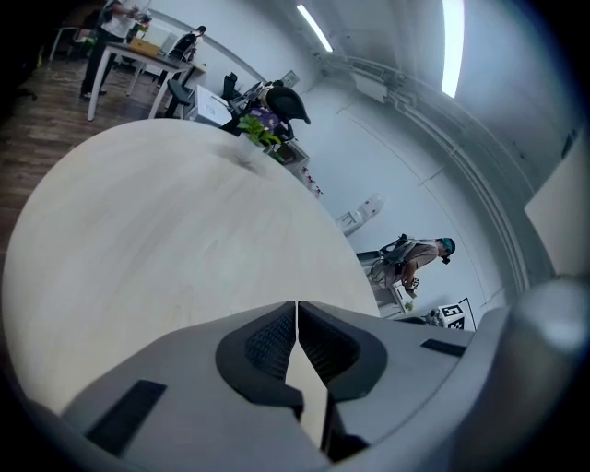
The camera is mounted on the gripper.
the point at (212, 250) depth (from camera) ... 18.0 cm
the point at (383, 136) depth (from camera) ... 239.7 cm
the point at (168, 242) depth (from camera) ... 13.8 cm
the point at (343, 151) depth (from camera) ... 288.1 cm
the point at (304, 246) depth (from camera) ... 37.4 cm
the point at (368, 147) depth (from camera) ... 257.8 cm
